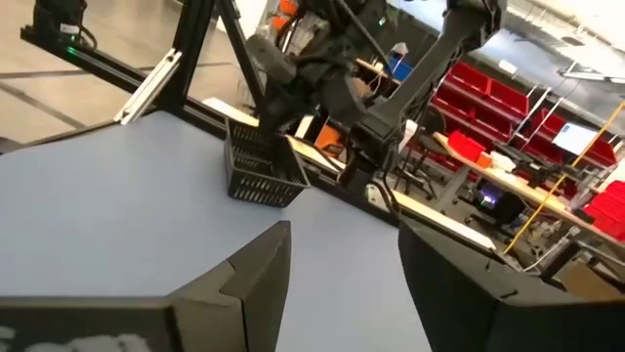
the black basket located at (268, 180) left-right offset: 7.1 cm left
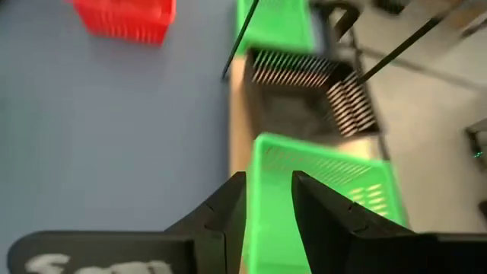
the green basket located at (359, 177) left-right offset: 11.6 cm right
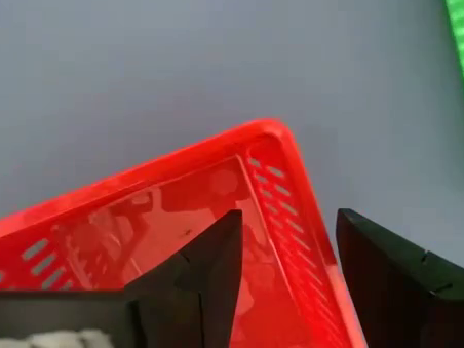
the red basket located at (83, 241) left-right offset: 8.9 cm left
